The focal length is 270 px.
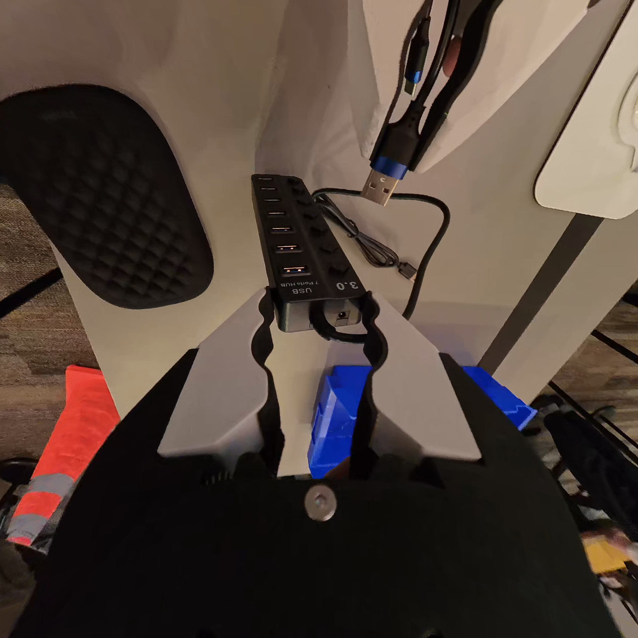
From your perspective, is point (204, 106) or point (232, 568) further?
point (204, 106)

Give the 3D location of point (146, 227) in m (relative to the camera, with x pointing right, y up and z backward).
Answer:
(-0.158, 0.084, -0.245)

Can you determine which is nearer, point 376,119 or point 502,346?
point 376,119

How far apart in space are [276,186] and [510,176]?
25.8cm

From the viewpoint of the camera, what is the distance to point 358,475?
0.07 metres

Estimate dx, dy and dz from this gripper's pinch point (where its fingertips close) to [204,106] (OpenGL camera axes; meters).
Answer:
(-0.094, 0.159, -0.067)

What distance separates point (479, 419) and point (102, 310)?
369mm

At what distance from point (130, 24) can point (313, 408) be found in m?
0.47

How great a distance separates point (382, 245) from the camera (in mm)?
306

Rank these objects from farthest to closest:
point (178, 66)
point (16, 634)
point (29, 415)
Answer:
point (29, 415)
point (178, 66)
point (16, 634)

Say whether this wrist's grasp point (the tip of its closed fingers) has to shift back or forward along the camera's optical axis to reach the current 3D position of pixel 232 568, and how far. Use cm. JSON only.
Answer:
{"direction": "back", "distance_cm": 11.1}

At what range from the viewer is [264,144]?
24.1 centimetres

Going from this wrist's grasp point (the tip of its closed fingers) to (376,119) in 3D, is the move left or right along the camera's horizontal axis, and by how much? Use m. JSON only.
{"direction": "right", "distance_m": 0.020}

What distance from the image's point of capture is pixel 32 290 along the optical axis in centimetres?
62.8

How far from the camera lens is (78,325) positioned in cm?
108.7

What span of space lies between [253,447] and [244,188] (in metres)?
0.25

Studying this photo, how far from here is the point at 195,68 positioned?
0.21 meters

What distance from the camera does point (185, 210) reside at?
246mm

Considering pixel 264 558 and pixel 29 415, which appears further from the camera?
pixel 29 415

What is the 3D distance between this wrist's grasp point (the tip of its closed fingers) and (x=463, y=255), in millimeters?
266

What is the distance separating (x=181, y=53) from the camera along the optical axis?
0.20m

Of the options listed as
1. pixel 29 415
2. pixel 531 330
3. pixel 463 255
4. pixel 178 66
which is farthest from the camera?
pixel 29 415

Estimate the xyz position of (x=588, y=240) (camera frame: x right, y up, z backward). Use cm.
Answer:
(35.7, 10.4, -35.4)

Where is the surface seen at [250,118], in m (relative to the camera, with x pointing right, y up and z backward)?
(-0.059, 0.171, -0.229)

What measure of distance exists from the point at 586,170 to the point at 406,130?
1.130 ft

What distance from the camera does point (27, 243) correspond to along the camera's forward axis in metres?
0.90

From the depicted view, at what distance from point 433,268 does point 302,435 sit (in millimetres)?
366
